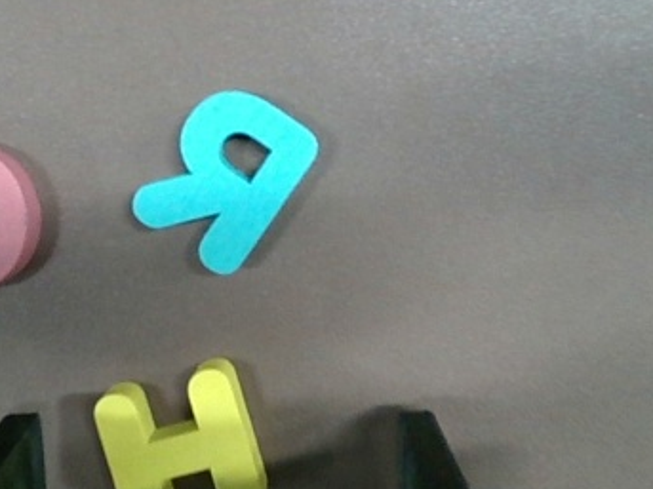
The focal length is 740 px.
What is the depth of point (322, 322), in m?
0.154
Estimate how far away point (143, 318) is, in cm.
15.7
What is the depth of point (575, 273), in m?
0.150
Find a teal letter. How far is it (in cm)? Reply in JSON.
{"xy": [227, 179], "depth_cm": 14.6}
